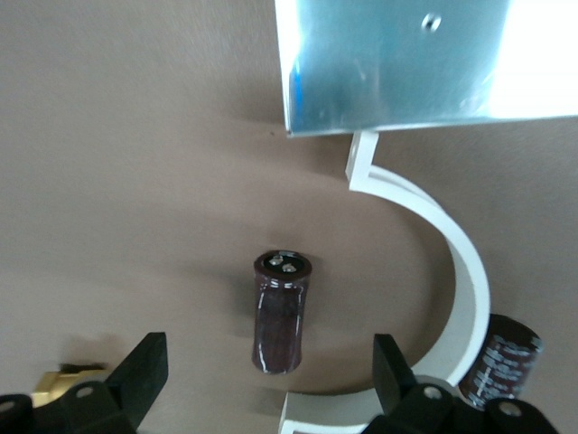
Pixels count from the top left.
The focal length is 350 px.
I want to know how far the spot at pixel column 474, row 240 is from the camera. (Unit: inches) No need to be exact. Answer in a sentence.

The distance from the camera to the spot at pixel column 474, row 240 is 7 inches.

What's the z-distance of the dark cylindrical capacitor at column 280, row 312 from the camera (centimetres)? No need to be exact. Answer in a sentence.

The dark cylindrical capacitor at column 280, row 312 appears at a camera distance of 18 centimetres.

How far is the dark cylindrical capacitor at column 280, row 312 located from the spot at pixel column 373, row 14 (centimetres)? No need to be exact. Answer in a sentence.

The dark cylindrical capacitor at column 280, row 312 and the spot at pixel column 373, row 14 are 13 centimetres apart.

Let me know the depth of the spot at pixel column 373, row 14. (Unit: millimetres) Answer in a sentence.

The camera is separated from the spot at pixel column 373, row 14 by 118 millimetres.

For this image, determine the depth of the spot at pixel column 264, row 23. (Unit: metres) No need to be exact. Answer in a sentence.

From where the picture was taken, the spot at pixel column 264, row 23 is about 0.15 metres away.

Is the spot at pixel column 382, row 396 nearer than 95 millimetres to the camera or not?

nope

